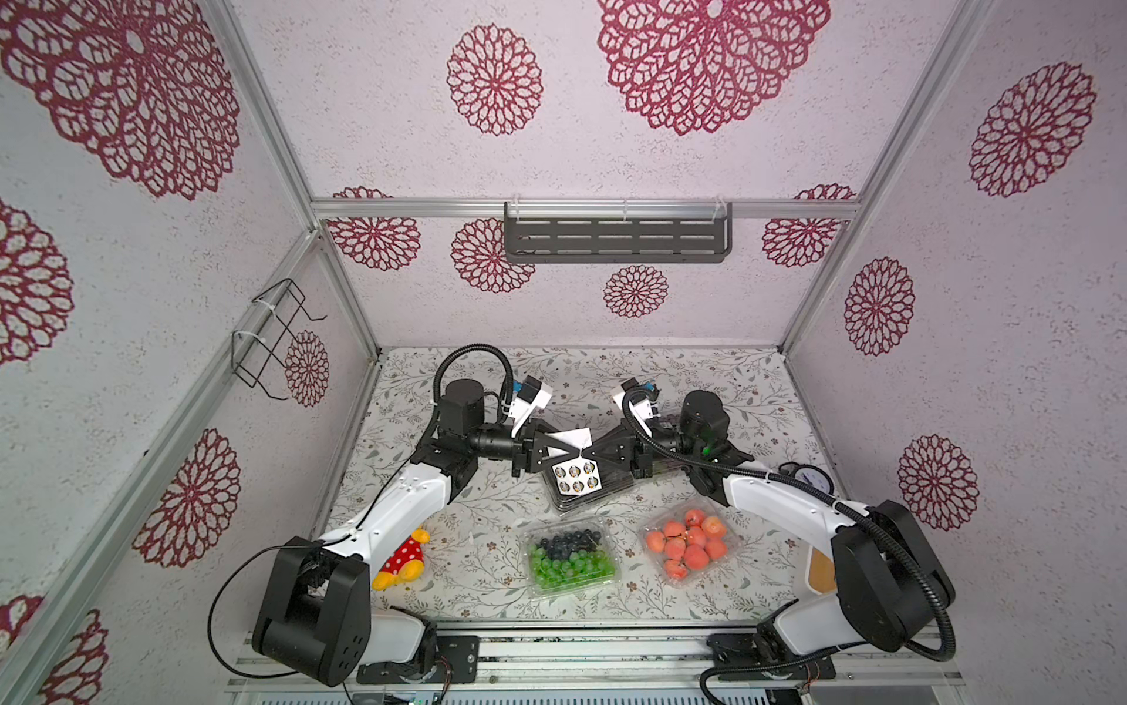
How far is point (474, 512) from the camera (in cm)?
93.3
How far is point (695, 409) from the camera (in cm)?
63.6
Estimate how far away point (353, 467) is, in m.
1.000
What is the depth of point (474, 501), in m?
0.948
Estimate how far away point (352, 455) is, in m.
1.034
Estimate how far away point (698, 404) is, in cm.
64.0
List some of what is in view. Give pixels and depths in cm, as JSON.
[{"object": "green grape blueberry clamshell box", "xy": [566, 559], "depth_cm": 82.4}]
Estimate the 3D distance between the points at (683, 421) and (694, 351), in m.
0.620
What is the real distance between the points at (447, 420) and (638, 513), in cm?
49.7
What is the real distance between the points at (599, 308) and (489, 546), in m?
0.669
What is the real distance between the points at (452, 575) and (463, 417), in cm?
39.8
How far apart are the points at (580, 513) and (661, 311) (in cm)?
59.5
